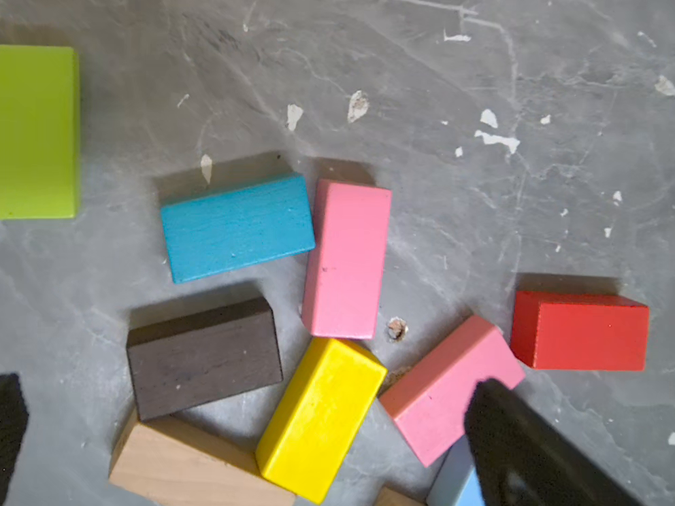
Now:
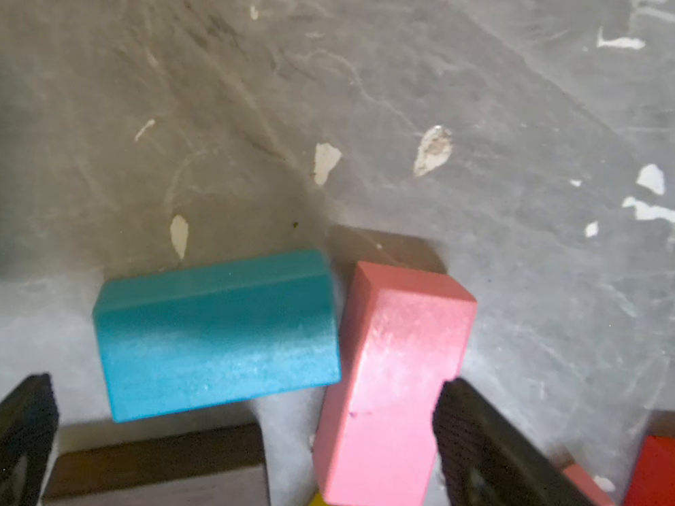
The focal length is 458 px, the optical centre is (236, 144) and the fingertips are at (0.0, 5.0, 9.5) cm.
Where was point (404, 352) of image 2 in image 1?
[351, 226]
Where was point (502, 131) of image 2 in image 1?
[397, 92]
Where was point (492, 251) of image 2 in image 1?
[401, 168]
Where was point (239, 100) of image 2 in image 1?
[240, 80]
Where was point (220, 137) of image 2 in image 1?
[229, 103]
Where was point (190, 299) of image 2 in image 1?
[217, 196]
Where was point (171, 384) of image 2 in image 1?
[209, 253]
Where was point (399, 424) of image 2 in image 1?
[354, 275]
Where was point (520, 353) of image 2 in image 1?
[428, 237]
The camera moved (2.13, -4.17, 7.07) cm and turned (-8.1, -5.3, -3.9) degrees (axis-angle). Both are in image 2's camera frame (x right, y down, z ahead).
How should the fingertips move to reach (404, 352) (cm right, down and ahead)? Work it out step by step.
Same point in image 1: (351, 226)
Lens distortion: small
With the camera's turn undone = (351, 226) rotated by (8.1, 5.3, 3.9) degrees = (391, 171)
Parallax in y = 171 - 352 = -181 px
Pixels from centre = 171 - 144 = 27 px
Depth = (focal length * move down - pixels from centre * move ahead) / parallax = (458 * (-4.17) - 27 * 7.07) / (-181) = (-1909.86 - 190.89) / (-181) = -2100.75 / (-181) = 11.6 cm
Right of the camera: about 4.3 cm
Down from the camera: about 4.9 cm
Offset = (right, down, depth) - fingertips = (4.3, 4.9, 11.6) - (0.0, 5.0, 9.5) = (4.3, -0.1, 2.1) cm
If I closed now, would that point be between the fingertips? no
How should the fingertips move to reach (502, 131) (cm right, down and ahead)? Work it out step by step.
Same point in image 1: (397, 92)
Lens distortion: small
With the camera's turn undone = (397, 92) rotated by (8.1, 5.3, 3.9) degrees = (457, 35)
Parallax in y = 35 - 131 = -96 px
Pixels from centre = 35 - 144 = -109 px
Depth = (focal length * move down - pixels from centre * move ahead) / parallax = (458 * (-4.17) - (-109) * 7.07) / (-96) = (-1909.86 - (-770.63)) / (-96) = -1139.23 / (-96) = 11.9 cm
Right of the camera = (x - centre x) * depth / focal length = (502 - 236) * 11.9 / 458 = 6.9 cm
Down from the camera = (y - centre y) * depth / focal length = (131 - 144) * 11.9 / 458 = -0.3 cm
Offset = (right, down, depth) - fingertips = (6.9, -0.3, 11.9) - (0.0, 5.0, 9.5) = (6.9, -5.3, 2.4) cm
If I closed now, would that point be between the fingertips? no
